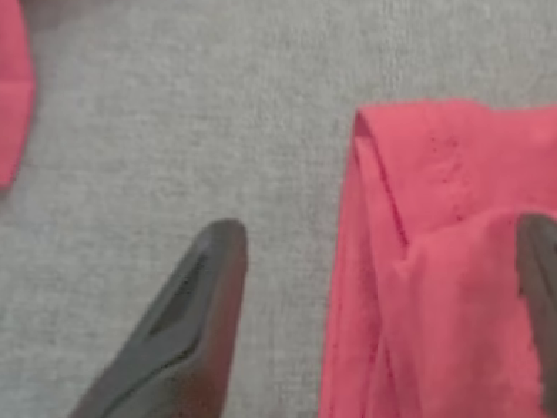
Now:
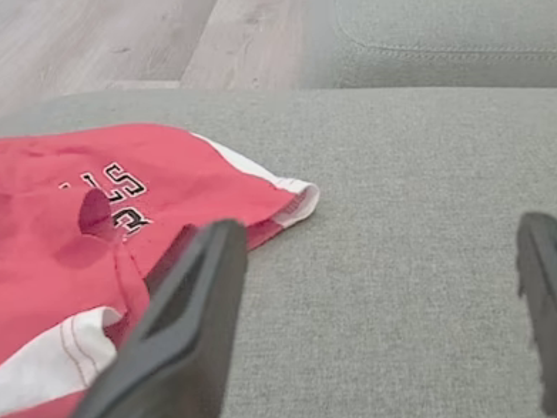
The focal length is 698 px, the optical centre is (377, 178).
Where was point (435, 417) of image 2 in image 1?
hidden
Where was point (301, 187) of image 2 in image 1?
out of view
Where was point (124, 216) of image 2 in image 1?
out of view
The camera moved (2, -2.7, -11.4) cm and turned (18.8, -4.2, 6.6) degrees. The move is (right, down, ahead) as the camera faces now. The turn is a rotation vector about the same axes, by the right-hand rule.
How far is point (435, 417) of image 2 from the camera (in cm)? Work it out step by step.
Same point in image 1: hidden, so can't triangulate
Estimated depth ≈ 25.8 cm
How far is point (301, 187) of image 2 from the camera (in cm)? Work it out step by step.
Same point in image 1: out of view, so can't triangulate
Estimated depth ≈ 34.9 cm
